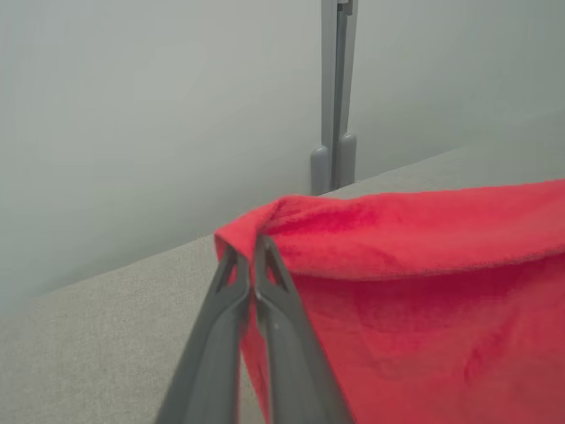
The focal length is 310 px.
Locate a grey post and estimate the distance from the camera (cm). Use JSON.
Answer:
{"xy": [333, 104], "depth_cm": 61.7}

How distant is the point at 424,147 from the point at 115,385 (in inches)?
31.51

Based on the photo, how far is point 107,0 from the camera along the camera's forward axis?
14.29 inches

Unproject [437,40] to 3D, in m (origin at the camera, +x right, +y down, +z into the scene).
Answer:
(0.292, -0.323, 0.601)

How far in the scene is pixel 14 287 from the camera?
591 millimetres

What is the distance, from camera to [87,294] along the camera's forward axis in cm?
33.5

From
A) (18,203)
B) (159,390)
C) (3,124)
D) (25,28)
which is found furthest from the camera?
(18,203)

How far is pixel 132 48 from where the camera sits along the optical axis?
41.0cm

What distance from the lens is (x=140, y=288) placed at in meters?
0.333

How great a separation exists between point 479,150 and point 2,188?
2.391 ft

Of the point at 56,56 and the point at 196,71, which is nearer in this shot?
the point at 56,56

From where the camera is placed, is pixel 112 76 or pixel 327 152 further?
pixel 327 152

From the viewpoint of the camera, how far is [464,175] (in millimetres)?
428

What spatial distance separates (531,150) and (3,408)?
67.8 centimetres

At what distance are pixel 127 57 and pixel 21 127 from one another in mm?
183

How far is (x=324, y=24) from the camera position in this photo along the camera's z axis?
499 mm

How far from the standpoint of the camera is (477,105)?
2.525ft

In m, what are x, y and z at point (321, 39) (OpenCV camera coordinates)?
(0.064, -0.282, 0.515)
